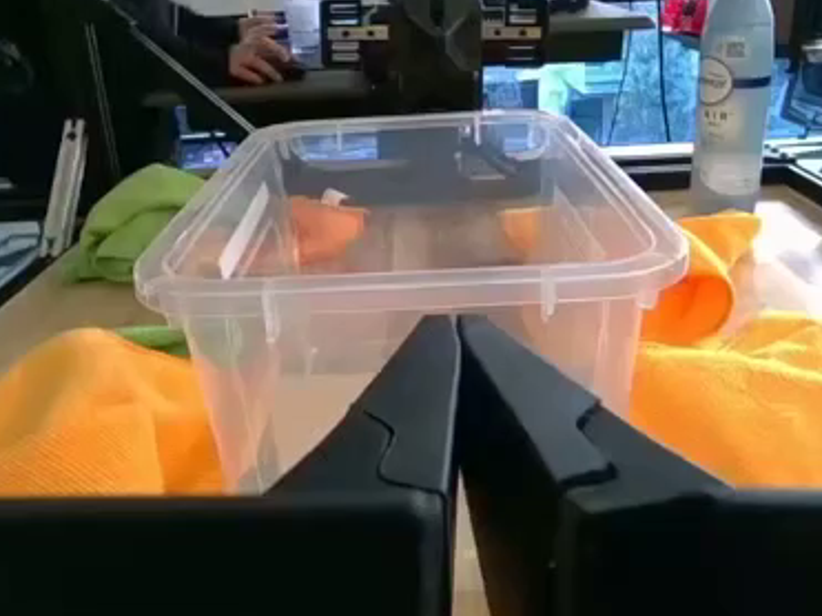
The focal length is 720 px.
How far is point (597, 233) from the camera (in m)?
0.303
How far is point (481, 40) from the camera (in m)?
0.552
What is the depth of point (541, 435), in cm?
6.8
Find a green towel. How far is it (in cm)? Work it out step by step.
Pixel: (142, 202)
Endpoints: (85, 280), (170, 166)
Apparent size = √((170 − 85)² + (280 − 166)²) = 142 px
Physical size ≈ 12.2 cm
Distance from the camera = focal length × physical size ÷ apparent size = 720 × 12.2 ÷ 142 = 61.9 cm
